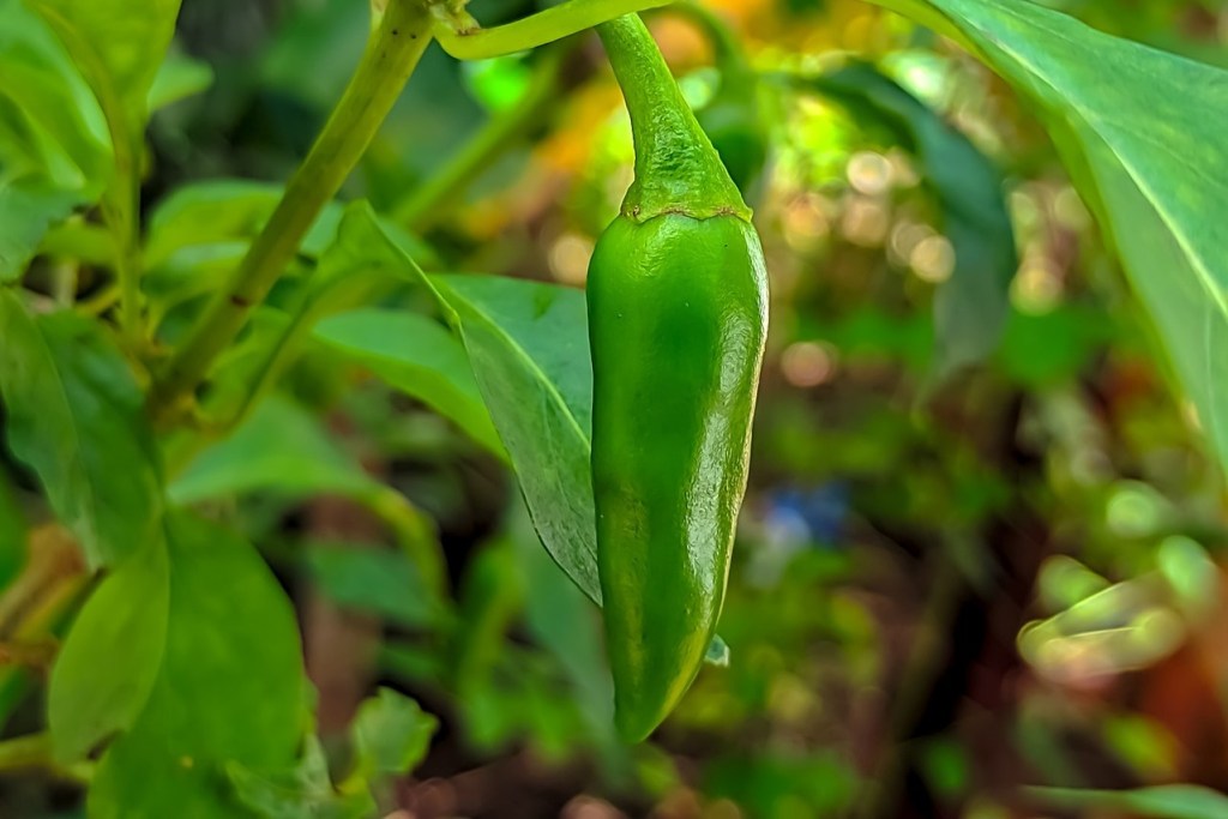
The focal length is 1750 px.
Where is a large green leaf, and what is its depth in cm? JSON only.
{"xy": [523, 391], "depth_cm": 23.9}
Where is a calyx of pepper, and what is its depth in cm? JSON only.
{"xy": [666, 136], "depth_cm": 21.0}
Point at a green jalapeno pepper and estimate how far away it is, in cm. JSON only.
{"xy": [670, 389], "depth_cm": 20.7}
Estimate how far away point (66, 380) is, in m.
0.27
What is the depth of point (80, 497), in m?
0.26
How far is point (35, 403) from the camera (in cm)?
26.0
